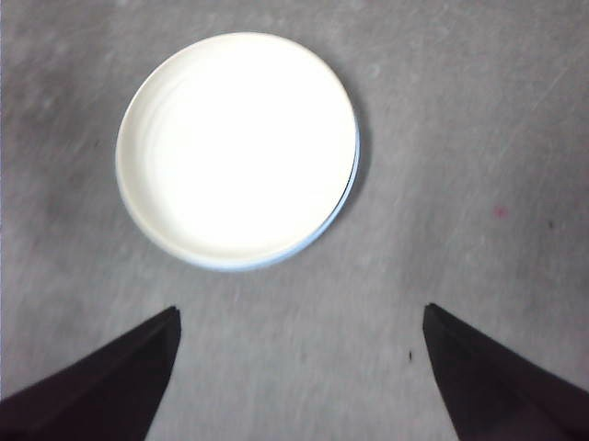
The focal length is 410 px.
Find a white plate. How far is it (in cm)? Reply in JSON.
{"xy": [237, 150], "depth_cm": 37.9}
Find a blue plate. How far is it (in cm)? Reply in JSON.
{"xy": [352, 175], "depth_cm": 33.5}
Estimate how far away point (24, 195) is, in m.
0.400
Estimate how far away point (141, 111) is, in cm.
39.3
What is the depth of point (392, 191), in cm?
35.2
